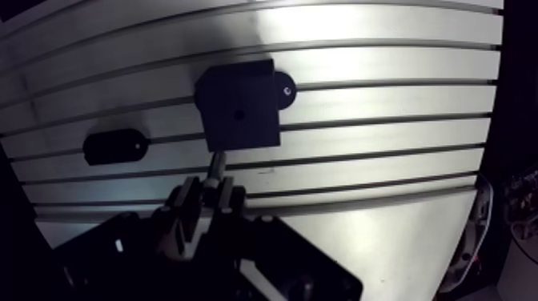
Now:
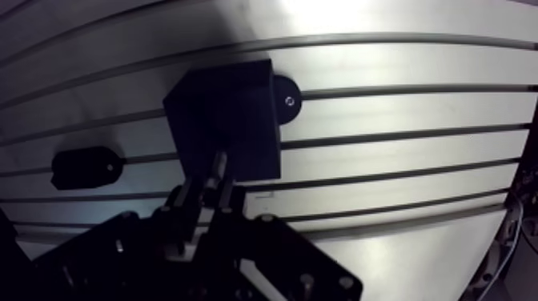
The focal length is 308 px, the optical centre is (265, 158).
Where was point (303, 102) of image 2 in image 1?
[298, 92]
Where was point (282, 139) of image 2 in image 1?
[281, 123]
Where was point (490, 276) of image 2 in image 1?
[469, 256]
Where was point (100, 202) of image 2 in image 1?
[124, 178]
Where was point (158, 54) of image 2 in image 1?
[185, 52]
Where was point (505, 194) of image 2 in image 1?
[474, 176]
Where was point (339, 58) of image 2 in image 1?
[326, 58]
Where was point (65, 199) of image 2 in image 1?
[90, 178]
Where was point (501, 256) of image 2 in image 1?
[477, 235]
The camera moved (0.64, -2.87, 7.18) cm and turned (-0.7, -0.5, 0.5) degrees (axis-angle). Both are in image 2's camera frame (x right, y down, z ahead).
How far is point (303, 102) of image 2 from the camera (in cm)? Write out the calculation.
Same point in image 1: (298, 92)
Lens distortion: small
Without the rotation = (298, 92) rotated by (0.7, 0.5, -0.5) degrees = (300, 88)
Parallax in y = 88 - 102 = -14 px
Pixels from centre = 88 - 158 = -70 px
Depth = (focal length * move down - pixels from centre * move ahead) / parallax = (308 * (-2.87) - (-70) * 7.18) / (-14) = (-883.96 - (-502.6)) / (-14) = -381.36 / (-14) = 27.2 cm
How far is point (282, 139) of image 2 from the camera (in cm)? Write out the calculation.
Same point in image 1: (281, 123)
Lens distortion: small
Without the rotation = (281, 123) rotated by (0.7, 0.5, -0.5) degrees = (283, 119)
Parallax in y = 119 - 139 = -20 px
Pixels from centre = 119 - 158 = -39 px
Depth = (focal length * move down - pixels from centre * move ahead) / parallax = (308 * (-2.87) - (-39) * 7.18) / (-20) = (-883.96 - (-280.02)) / (-20) = -603.94 / (-20) = 30.2 cm
